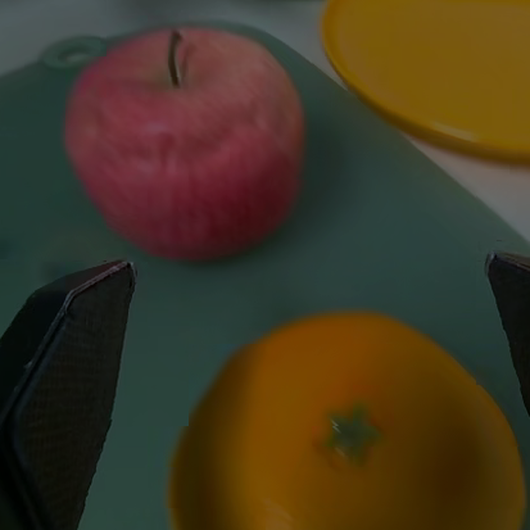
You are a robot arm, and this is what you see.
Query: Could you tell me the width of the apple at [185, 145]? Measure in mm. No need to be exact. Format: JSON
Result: {"estimate_mm": 73}
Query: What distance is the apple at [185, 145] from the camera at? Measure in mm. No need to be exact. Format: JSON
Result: {"estimate_mm": 142}
